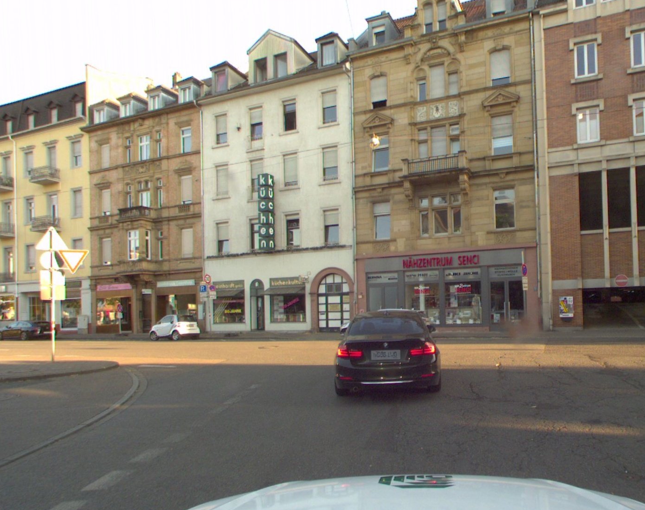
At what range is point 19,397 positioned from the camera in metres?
9.78

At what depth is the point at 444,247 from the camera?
2470cm

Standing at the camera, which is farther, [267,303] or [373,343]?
[267,303]

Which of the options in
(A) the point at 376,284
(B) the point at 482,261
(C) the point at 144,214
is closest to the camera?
(B) the point at 482,261

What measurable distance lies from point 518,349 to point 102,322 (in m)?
34.5

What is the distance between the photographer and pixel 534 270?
72.0ft

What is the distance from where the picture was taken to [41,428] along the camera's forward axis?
23.3 ft

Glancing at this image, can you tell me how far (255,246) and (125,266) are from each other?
10.4 meters

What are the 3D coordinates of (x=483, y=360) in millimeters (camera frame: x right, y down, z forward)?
(3987, 2569, 10484)

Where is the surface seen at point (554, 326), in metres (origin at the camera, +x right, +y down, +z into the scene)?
(11.89, 3.55, 21.16)

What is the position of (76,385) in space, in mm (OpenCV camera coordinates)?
(-5317, 2923, 11026)

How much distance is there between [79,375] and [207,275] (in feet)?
58.4

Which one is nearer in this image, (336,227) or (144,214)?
(336,227)

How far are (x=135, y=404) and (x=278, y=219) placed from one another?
74.4 ft

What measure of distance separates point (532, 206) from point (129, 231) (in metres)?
28.3

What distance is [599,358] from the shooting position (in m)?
9.84

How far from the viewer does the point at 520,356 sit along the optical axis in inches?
428

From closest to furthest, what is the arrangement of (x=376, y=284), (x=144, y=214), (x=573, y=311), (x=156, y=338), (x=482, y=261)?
(x=573, y=311) < (x=482, y=261) < (x=376, y=284) < (x=156, y=338) < (x=144, y=214)

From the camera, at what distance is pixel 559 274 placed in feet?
70.1

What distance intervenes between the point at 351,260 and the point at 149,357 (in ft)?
44.5

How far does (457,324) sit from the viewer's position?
23.9 meters

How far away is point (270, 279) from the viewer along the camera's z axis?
1207 inches

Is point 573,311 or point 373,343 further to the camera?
point 573,311
